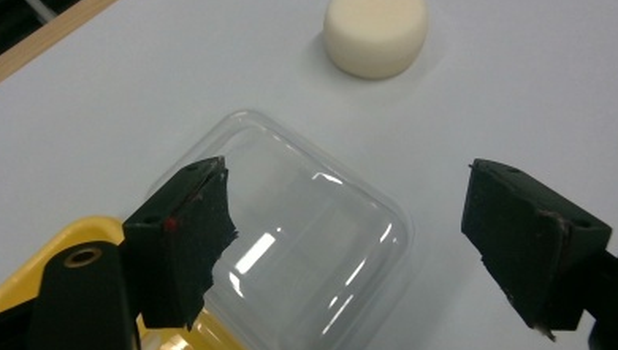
Give the range difference of the surface at <244, 97> relative to the yellow tray at <29, 271>. (in mm) No need to be exact. Just the number. 78
From this vantage point, how far off is the surface at <312, 165>? (in mm) No need to be exact. Just the number. 207
Which is closer to where the photo was taken from, the surface at <30, 224> or the surface at <423, 262>? surface at <423, 262>
